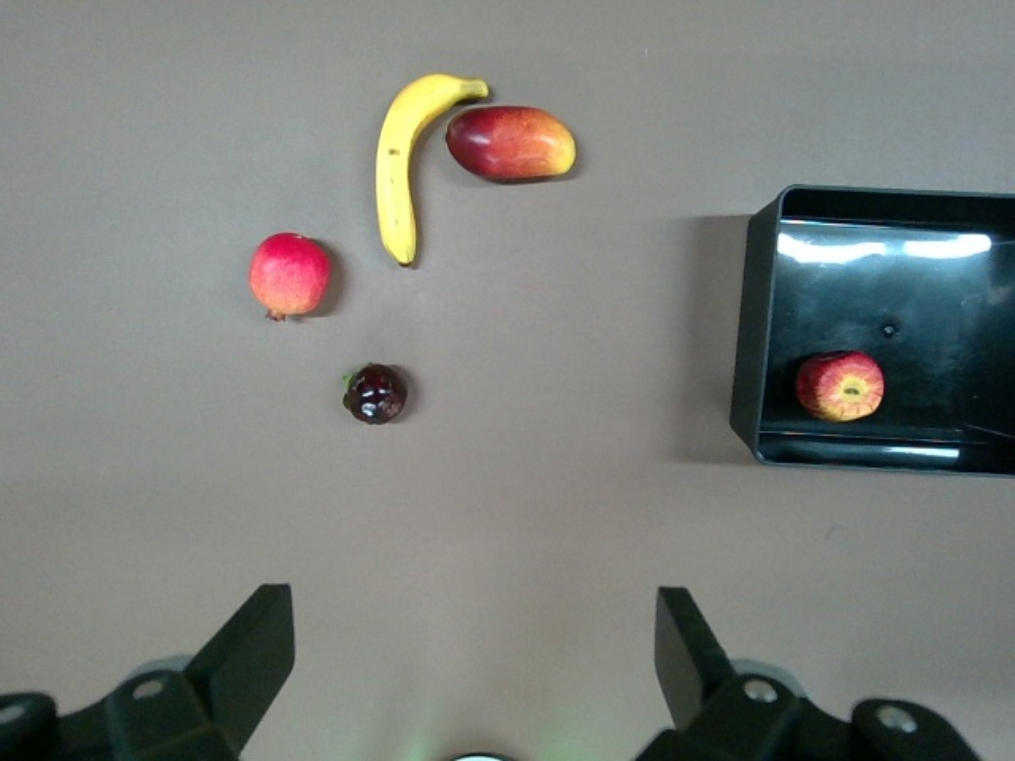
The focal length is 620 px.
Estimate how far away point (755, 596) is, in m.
0.665
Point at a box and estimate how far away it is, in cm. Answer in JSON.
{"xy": [900, 276], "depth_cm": 60.9}
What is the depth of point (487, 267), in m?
0.629
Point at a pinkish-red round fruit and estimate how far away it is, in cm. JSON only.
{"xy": [291, 268], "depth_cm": 57.3}
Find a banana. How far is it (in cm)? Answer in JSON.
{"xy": [424, 99], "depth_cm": 57.6}
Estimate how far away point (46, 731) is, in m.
0.097
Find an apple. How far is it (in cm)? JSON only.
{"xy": [841, 384], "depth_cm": 56.2}
